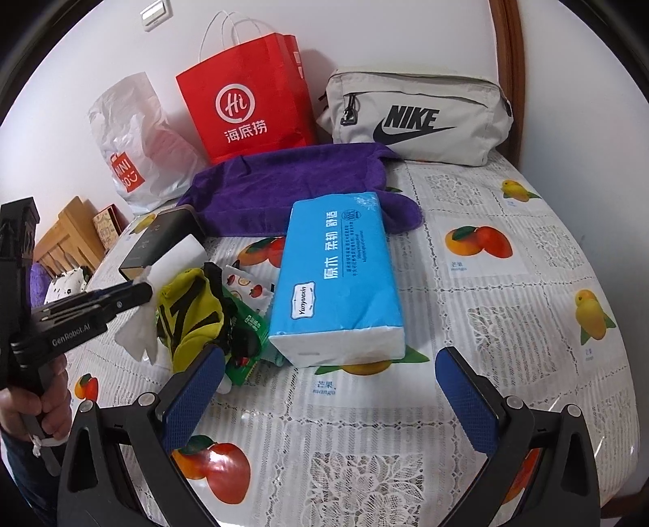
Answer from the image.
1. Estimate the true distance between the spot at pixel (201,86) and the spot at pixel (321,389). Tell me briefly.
Around 54.1cm, point to point.
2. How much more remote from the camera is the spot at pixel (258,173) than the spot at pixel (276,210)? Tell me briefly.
16.3cm more distance.
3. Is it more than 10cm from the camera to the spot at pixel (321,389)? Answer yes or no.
yes
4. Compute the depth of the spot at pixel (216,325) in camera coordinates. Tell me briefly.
Its depth is about 16.4cm.
